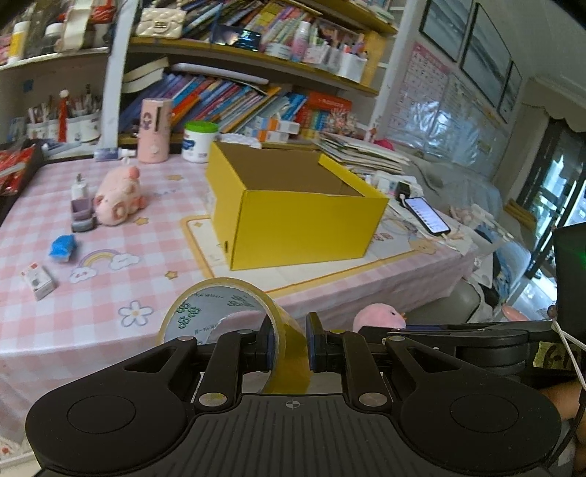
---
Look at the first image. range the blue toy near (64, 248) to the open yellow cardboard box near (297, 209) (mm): 324
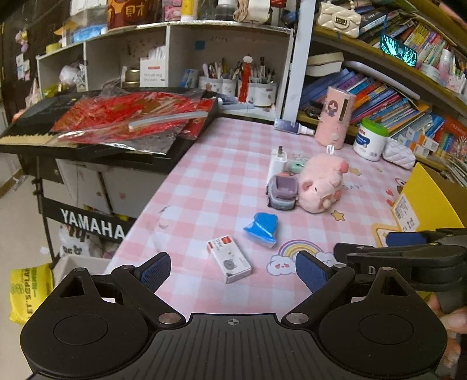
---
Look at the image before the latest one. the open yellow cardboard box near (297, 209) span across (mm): 275
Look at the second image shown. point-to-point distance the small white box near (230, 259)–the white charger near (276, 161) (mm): 192
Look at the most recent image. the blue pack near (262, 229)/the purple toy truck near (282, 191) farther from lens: purple toy truck
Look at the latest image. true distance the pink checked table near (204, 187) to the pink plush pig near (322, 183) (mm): 192
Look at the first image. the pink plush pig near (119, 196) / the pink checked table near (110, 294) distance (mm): 171
